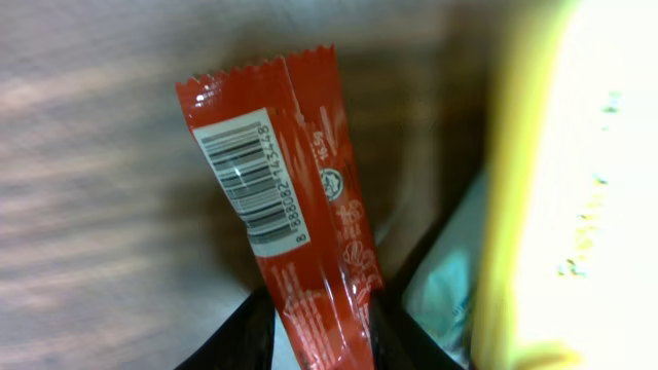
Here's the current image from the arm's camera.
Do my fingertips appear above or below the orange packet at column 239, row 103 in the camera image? below
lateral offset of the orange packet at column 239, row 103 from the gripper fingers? left by 1.7 cm
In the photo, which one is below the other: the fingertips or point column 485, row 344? point column 485, row 344
